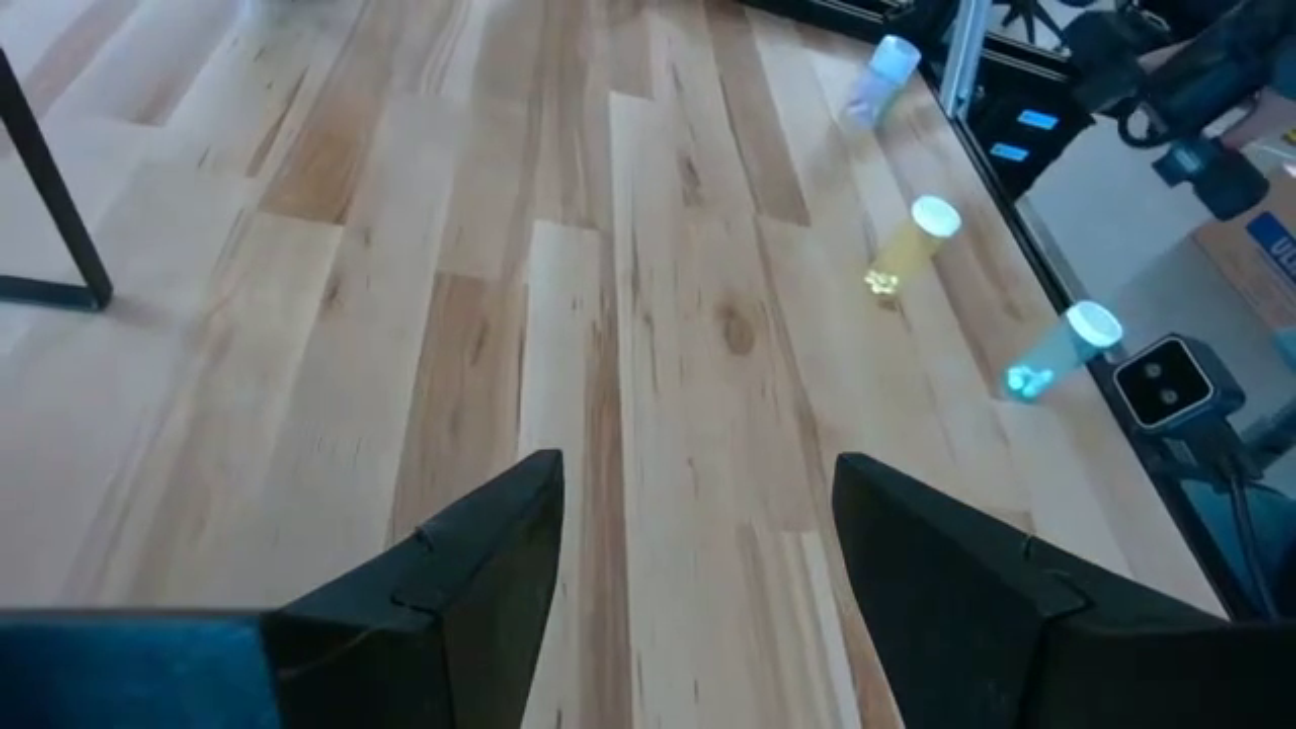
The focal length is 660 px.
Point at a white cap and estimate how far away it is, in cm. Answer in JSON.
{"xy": [934, 213], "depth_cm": 36.2}
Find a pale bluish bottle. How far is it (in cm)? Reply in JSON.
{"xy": [1086, 333], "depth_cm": 34.3}
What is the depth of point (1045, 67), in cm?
69.2
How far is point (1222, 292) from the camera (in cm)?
254.3
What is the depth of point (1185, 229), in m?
2.791
